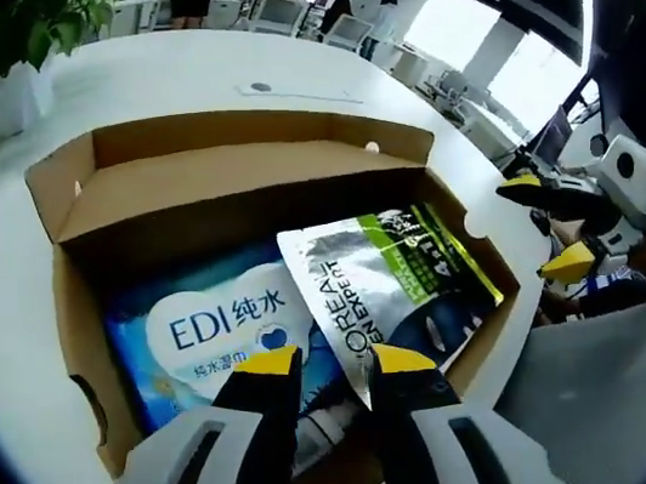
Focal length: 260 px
Q: The silver-green pouch near (389, 285) or point (449, 436): which one is farther away from the camera?
A: silver-green pouch near (389, 285)
Q: Point (329, 434) or point (170, 166): which one is farther away from the camera?
A: point (170, 166)
Q: Point (447, 286) or point (294, 90): which one is farther away from the camera?
A: point (294, 90)
Q: please estimate depth for point (219, 161)
(Unit: millimetres) Digits only.
A: 192
Q: What's the depth to point (395, 234)? (Unit: millimetres) Digits only.
A: 190
Q: Give me the direct distance from the silver-green pouch near (389, 285) to point (329, 434). (Unit: millimetres) Digits only.
A: 102
